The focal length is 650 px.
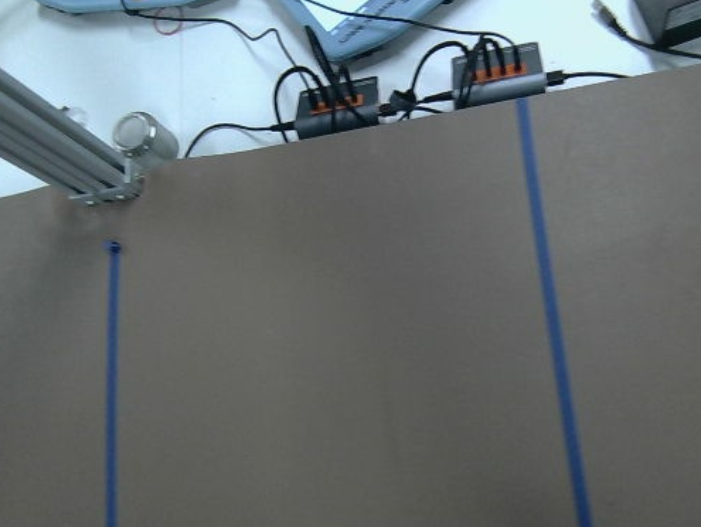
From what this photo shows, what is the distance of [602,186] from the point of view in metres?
0.532

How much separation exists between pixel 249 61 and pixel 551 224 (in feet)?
1.442

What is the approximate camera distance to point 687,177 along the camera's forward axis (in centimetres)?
51.3

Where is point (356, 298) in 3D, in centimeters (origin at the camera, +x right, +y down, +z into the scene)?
(0.5, 3.0, 56.6)

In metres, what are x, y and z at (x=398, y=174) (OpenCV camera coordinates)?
(0.043, -0.079, 0.588)

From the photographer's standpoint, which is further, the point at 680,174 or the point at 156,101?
the point at 156,101

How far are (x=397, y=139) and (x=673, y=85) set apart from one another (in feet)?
0.781

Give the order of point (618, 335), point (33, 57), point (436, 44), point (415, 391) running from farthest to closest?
1. point (33, 57)
2. point (436, 44)
3. point (415, 391)
4. point (618, 335)

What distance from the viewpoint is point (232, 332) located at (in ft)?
1.940

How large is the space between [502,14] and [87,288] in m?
0.522

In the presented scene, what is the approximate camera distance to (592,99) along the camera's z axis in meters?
0.555

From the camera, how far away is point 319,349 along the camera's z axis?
1.847 ft

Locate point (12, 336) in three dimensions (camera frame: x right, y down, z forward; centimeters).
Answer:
(-32.9, 7.2, 65.7)

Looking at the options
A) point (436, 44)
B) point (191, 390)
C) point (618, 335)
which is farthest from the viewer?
point (436, 44)

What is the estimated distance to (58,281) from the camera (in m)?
0.660

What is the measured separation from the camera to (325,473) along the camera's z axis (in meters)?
0.531

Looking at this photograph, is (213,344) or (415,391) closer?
(415,391)

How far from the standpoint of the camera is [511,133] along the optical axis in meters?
0.568

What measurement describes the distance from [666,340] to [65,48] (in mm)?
805

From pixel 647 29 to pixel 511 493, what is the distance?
492mm

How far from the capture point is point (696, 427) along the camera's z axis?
46.1cm

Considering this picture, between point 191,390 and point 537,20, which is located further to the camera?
point 537,20

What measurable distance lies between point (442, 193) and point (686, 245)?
0.202m
